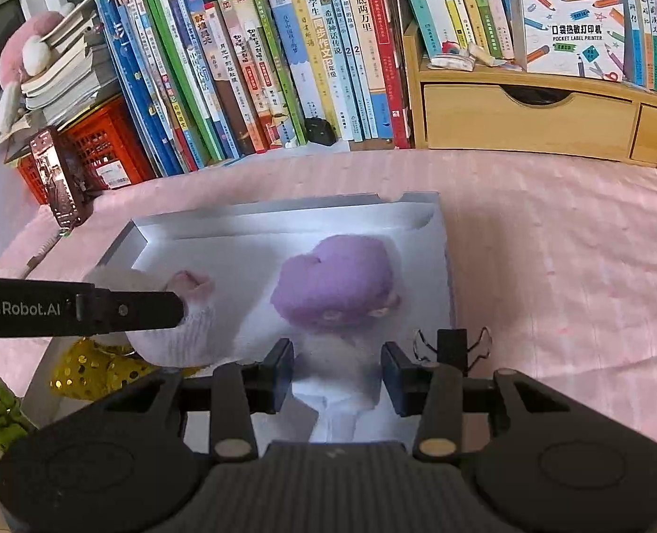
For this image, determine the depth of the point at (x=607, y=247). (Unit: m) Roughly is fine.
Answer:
0.21
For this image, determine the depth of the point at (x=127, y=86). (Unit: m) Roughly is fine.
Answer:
0.37
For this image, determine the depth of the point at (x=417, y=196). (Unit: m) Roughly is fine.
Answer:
0.26
